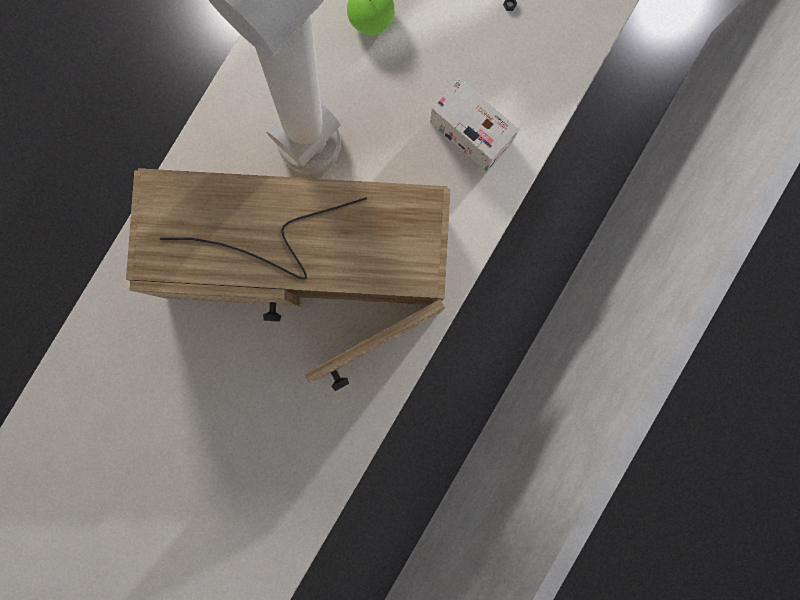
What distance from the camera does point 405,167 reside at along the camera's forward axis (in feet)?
4.420

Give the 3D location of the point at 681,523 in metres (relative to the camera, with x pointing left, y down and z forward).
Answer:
(-0.689, 0.547, 2.037)

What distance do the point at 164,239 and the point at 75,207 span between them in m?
1.069

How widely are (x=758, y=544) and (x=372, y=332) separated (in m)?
1.280

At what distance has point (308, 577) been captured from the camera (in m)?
2.030

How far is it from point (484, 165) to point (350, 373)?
1.293 ft

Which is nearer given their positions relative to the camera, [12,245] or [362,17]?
[362,17]

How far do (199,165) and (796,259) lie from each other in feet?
4.945

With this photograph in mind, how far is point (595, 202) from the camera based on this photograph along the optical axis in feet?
6.841

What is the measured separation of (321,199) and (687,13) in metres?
1.406

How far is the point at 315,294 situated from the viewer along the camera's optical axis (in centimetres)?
132.6

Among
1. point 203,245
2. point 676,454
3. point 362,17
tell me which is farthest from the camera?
point 676,454

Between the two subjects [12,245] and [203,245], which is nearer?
[203,245]

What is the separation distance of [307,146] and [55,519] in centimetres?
70.9

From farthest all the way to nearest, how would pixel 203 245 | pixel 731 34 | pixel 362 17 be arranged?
pixel 731 34 → pixel 362 17 → pixel 203 245

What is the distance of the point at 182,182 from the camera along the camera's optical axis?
115.4 cm

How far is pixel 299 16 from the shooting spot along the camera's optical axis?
2.185 ft

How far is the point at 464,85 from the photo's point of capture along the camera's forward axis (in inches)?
50.14

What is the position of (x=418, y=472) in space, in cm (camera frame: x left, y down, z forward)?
(-4.5, 42.4, 204.5)

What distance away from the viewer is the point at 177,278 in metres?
1.146

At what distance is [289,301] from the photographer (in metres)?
1.204

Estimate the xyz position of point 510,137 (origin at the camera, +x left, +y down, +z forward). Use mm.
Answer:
(-169, -248, 1269)

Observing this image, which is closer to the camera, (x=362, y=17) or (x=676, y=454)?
(x=362, y=17)
